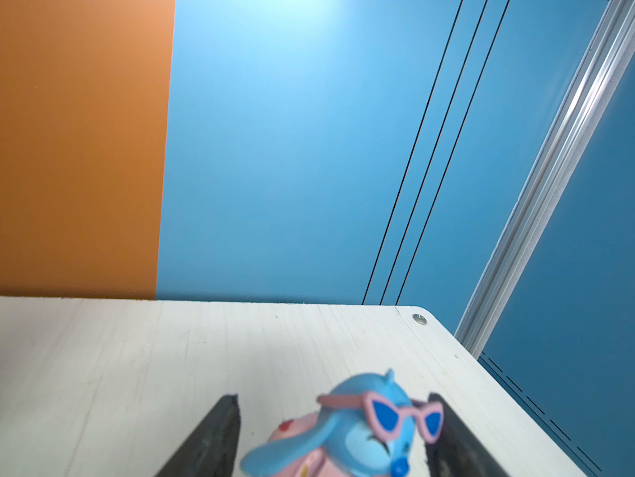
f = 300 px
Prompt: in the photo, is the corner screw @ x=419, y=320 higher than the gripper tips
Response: Yes.

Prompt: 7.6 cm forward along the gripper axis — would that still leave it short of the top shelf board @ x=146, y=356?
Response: no

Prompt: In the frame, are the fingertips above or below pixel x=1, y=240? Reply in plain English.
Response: The fingertips appear below pixel x=1, y=240 in the frame.

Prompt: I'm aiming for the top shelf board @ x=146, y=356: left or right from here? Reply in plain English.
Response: With respect to the fingers, the top shelf board @ x=146, y=356 is located on the left.

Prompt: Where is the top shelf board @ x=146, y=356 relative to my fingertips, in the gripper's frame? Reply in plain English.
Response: The fingertips will meet the top shelf board @ x=146, y=356 after a gripper-frame move of 9.7 cm left, 3.3 cm down and 5.1 cm forward.

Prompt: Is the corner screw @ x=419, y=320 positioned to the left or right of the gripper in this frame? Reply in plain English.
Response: With respect to the fingers, the corner screw @ x=419, y=320 is located on the right.

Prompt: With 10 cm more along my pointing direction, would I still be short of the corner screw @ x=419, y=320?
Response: yes

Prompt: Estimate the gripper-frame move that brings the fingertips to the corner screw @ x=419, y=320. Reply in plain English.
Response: The hand-frame displacement from the fingertips to the corner screw @ x=419, y=320 is 7.5 cm right, 8.8 cm down and 14.0 cm forward.

